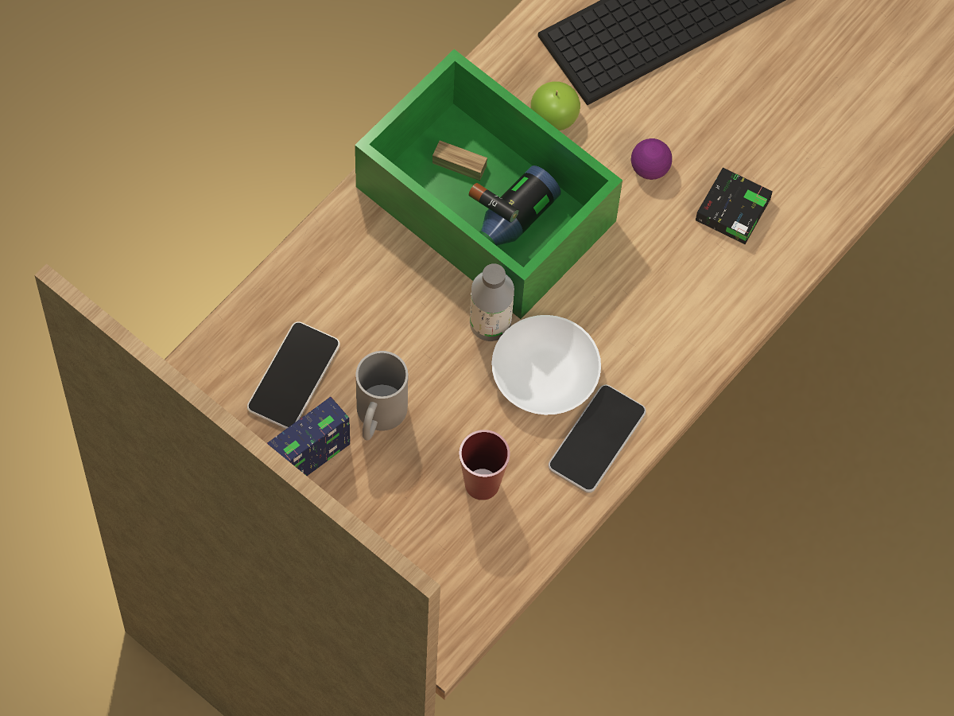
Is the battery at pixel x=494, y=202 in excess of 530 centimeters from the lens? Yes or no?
no

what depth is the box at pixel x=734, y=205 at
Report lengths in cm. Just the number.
395

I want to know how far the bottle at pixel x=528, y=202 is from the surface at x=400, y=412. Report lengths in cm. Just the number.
35

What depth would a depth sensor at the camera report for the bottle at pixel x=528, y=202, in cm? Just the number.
391

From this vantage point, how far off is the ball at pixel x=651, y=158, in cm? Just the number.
395

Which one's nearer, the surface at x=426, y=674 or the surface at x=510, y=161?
surface at x=426, y=674

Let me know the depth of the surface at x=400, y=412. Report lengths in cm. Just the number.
380

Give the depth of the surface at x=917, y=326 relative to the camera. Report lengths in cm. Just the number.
478

